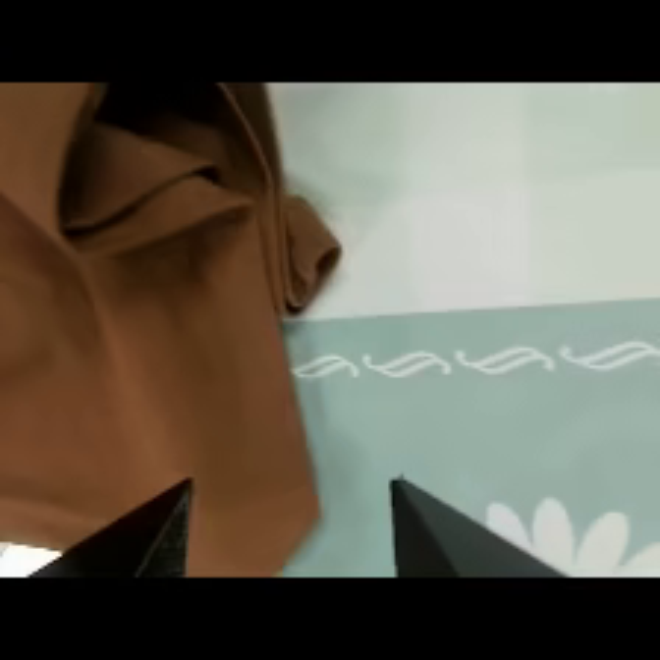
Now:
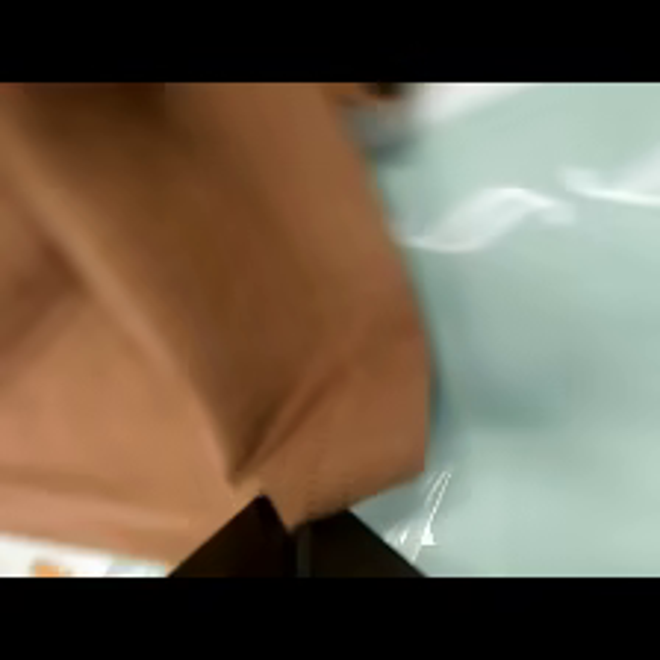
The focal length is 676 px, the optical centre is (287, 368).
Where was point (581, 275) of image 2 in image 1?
[351, 393]
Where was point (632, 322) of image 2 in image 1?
[369, 417]
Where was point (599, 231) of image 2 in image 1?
[359, 376]
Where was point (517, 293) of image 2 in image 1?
[323, 397]
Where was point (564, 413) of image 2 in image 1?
[338, 457]
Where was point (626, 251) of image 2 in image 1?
[369, 386]
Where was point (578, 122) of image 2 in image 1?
[354, 330]
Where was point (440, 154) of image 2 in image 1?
[296, 329]
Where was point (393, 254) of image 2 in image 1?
[266, 369]
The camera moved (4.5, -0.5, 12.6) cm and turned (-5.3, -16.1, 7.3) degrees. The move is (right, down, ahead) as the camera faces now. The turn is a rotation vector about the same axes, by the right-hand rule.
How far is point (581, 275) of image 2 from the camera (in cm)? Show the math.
In image 1: (351, 393)
Lens distortion: small
With the camera's turn undone = (351, 393) rotated by (5.3, 16.1, -7.3) degrees = (552, 308)
Disparity in y = 308 - 275 = 33 px
Pixels from centre = 308 - 368 = -60 px
Depth = (focal length * move down - pixels from centre * move ahead) / disparity = (676 * (-0.5) - (-60) * 12.6) / 33 = (-338 - (-756)) / 33 = 418 / 33 = 12.7 cm
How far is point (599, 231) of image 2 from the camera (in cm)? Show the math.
In image 1: (359, 376)
Lens distortion: small
With the camera's turn undone = (359, 376) rotated by (5.3, 16.1, -7.3) degrees = (559, 289)
Disparity in y = 289 - 231 = 58 px
Pixels from centre = 289 - 368 = -79 px
Depth = (focal length * move down - pixels from centre * move ahead) / disparity = (676 * (-0.5) - (-79) * 12.6) / 58 = (-338 - (-995.4)) / 58 = 657.4 / 58 = 11.3 cm
